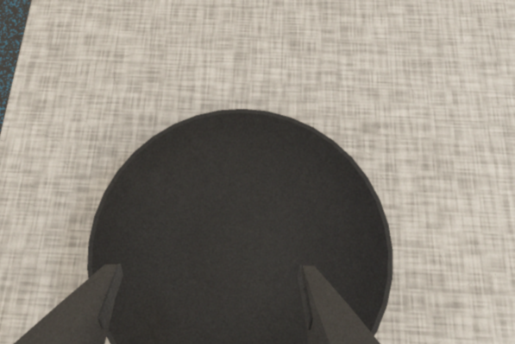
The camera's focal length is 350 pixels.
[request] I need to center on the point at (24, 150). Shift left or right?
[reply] left
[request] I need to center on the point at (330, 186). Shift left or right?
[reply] right
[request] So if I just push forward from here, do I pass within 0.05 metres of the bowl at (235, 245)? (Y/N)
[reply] N
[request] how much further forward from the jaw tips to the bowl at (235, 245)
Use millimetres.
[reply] 93
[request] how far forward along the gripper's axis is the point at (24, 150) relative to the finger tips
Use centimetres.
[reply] 15.8
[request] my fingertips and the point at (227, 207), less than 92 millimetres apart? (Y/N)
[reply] N
